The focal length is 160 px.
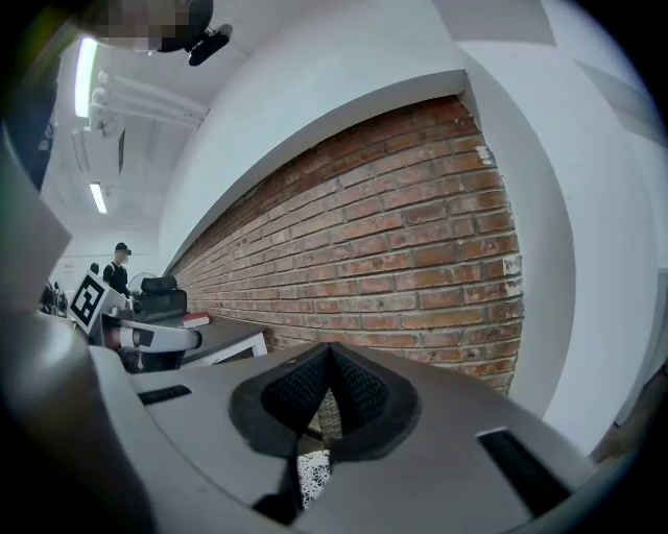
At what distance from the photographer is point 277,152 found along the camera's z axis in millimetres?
490

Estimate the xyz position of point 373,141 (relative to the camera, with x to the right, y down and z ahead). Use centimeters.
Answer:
(13.3, -41.1, 43.5)

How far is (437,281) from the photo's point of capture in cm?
38.0

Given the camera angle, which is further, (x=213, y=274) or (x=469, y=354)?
(x=213, y=274)

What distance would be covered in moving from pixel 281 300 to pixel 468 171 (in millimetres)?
814

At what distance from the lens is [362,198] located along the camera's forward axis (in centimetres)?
47.3

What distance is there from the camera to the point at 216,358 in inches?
18.98

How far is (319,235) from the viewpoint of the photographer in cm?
55.5

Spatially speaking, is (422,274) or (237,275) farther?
(237,275)

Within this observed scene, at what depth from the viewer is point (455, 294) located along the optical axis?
357mm

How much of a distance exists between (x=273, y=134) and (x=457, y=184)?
1.990ft

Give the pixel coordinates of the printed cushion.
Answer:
(311, 475)

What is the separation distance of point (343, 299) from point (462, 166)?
545 mm

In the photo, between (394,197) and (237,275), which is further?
(237,275)

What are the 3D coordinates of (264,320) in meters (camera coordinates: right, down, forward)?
(-0.351, 0.285, 0.749)

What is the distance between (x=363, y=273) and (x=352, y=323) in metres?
0.176

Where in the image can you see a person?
[120, 266]

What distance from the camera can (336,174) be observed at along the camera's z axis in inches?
20.03

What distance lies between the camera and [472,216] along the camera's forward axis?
324 mm
